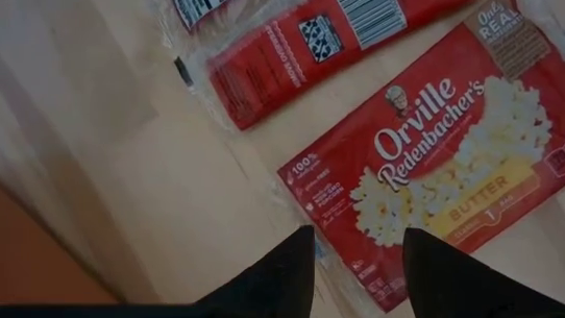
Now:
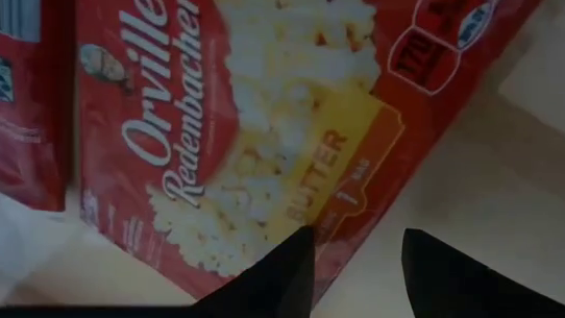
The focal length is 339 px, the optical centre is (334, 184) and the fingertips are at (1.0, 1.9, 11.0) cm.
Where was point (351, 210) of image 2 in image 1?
[489, 222]
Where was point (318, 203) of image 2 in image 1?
[471, 212]
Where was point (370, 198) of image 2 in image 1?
[503, 218]
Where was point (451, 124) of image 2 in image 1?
[557, 192]
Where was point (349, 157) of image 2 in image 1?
[504, 192]
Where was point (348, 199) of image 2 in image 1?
[490, 215]
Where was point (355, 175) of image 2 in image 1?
[502, 203]
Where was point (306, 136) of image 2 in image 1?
[488, 175]
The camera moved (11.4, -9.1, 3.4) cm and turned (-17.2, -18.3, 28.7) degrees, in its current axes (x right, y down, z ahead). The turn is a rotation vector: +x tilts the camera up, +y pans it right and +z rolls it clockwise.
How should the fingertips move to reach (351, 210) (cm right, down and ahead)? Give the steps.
Match in image 1: (489, 222)
Lens distortion: small
Without the rotation = (489, 222) rotated by (17.2, 18.3, -28.7) degrees = (628, -18)
Shift in x = 628 - 351 = 277 px
Pixels from centre = 628 - 334 = 294 px
Depth = (focal length * move right - pixels from centre * move ahead) / shift = (339 * 11.4 - 294 * 3.4) / 277 = (3864.6 - 999.6) / 277 = 2865 / 277 = 10.3 cm
Right of the camera = (x - centre x) * depth / focal length = (351 - 334) * 10.3 / 339 = 0.5 cm
Down from the camera = (y - centre y) * depth / focal length = (210 - 184) * 10.3 / 339 = 0.8 cm
From the fingertips = (right, down, depth) - fingertips = (0.5, 0.8, 10.3) - (1.0, 1.9, 11.0) = (-0.5, -1.1, -0.7) cm
Would the fingertips close on that exact spot? maybe
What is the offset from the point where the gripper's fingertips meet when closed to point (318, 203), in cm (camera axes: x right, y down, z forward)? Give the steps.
Match in image 1: (471, 212)
Lens distortion: small
Without the rotation = (471, 212) rotated by (17.2, 18.3, -28.7) degrees = (597, -15)
Shift in x = 597 - 318 = 279 px
Pixels from centre = 597 - 334 = 263 px
Depth = (focal length * move right - pixels from centre * move ahead) / shift = (339 * 11.4 - 263 * 3.4) / 279 = (3864.6 - 894.2) / 279 = 2970.4 / 279 = 10.6 cm
Right of the camera = (x - centre x) * depth / focal length = (318 - 334) * 10.6 / 339 = -0.5 cm
Down from the camera = (y - centre y) * depth / focal length = (203 - 184) * 10.6 / 339 = 0.6 cm
From the fingertips = (right, down, depth) - fingertips = (-0.5, 0.6, 10.6) - (1.0, 1.9, 11.0) = (-1.5, -1.3, -0.4) cm
Would the fingertips close on that exact spot? maybe
